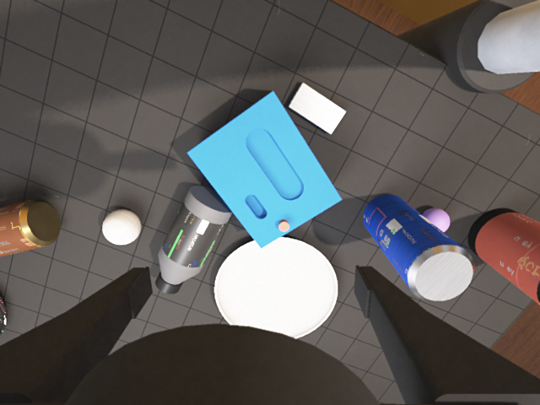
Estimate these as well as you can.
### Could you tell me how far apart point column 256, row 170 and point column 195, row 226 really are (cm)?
8.7

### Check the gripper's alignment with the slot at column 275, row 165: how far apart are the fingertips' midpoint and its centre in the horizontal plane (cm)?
1.4

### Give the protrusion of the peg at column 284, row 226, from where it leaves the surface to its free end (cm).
0.7

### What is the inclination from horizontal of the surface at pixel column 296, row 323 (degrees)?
23

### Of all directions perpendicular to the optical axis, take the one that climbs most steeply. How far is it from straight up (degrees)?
70

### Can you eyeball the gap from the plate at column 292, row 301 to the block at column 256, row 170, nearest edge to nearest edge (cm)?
0.7

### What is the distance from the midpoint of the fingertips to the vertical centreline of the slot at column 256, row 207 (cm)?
3.8

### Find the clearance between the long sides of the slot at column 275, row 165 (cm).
2.6

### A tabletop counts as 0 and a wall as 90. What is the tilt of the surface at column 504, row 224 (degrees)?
90

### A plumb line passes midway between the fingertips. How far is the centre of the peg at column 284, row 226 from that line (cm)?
6.0

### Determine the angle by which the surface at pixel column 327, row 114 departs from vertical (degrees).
90

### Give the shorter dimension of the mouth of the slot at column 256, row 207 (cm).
1.2

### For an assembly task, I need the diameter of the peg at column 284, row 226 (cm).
1.0

